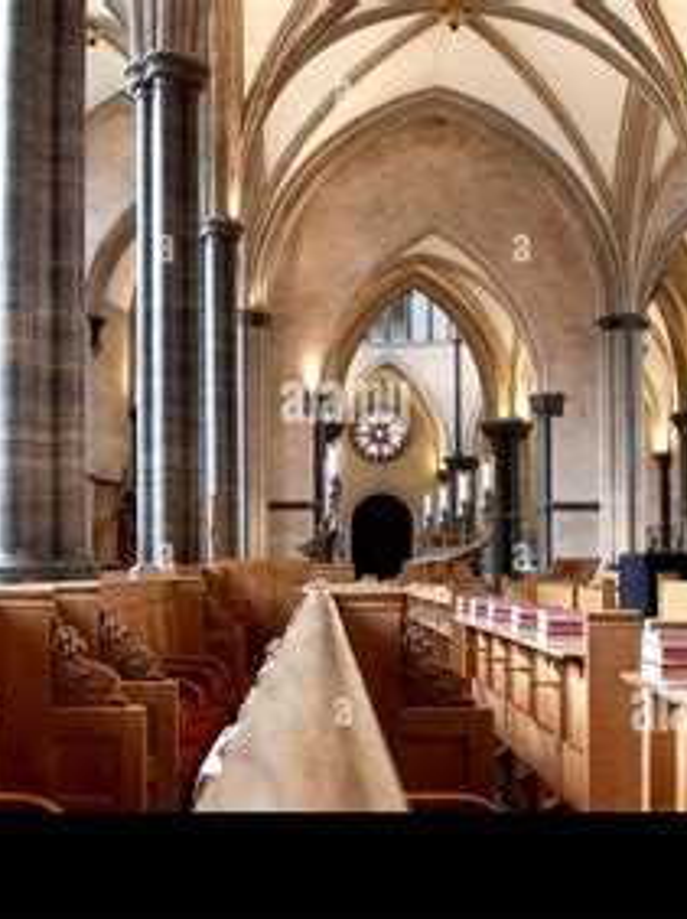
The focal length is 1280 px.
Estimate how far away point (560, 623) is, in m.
8.04
